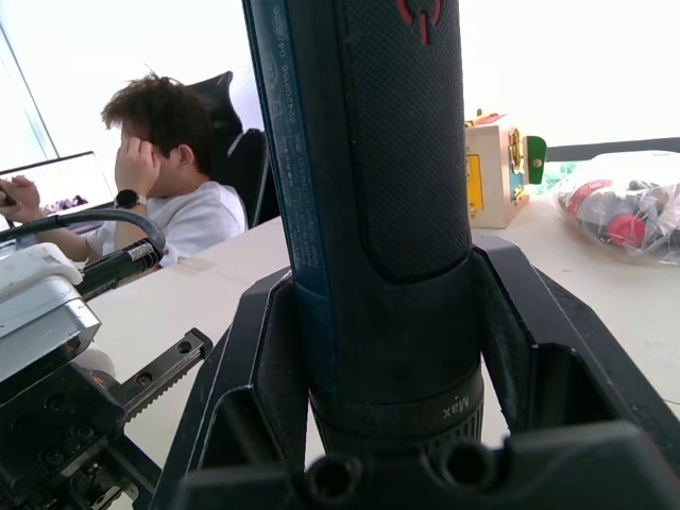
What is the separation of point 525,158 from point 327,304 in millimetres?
592

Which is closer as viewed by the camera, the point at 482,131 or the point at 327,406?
the point at 327,406

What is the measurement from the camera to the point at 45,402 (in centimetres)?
12.3

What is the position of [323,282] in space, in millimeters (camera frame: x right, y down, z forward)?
(-3, 5, 71)

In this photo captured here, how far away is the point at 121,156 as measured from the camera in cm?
89.6

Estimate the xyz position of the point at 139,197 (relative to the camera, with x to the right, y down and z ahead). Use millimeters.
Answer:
(-437, -121, 896)

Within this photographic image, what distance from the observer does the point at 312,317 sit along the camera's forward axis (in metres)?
0.08

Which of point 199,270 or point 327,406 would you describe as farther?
point 199,270

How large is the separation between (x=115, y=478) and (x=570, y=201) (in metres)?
0.48

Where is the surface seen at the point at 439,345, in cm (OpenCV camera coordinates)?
(1.8, 1.7, 7.4)

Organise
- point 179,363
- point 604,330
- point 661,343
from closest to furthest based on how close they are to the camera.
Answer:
point 604,330 < point 179,363 < point 661,343

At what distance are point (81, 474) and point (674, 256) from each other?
0.47 m

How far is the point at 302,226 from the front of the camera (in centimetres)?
7.1

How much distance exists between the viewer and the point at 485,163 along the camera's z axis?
514 millimetres

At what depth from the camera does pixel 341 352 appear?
75 mm

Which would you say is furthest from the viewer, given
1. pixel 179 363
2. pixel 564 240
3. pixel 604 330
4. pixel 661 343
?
pixel 564 240

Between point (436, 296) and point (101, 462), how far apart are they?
128 mm

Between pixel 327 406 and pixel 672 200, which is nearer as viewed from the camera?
pixel 327 406

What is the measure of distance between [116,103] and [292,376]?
102.3 centimetres

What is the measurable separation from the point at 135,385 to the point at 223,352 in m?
0.11

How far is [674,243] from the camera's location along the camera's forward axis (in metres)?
0.37

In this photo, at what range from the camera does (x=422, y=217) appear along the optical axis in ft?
0.22

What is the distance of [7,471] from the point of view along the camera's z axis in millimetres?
115
